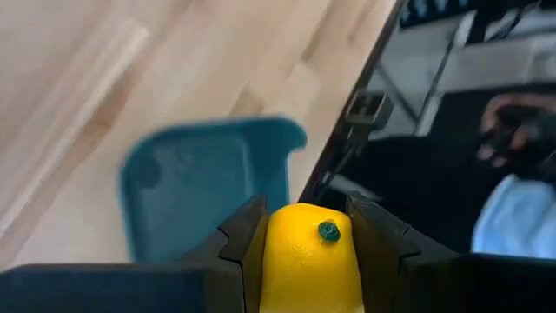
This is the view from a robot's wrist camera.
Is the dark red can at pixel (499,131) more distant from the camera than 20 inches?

dark red can not found

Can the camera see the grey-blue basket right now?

yep

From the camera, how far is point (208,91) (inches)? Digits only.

10.3

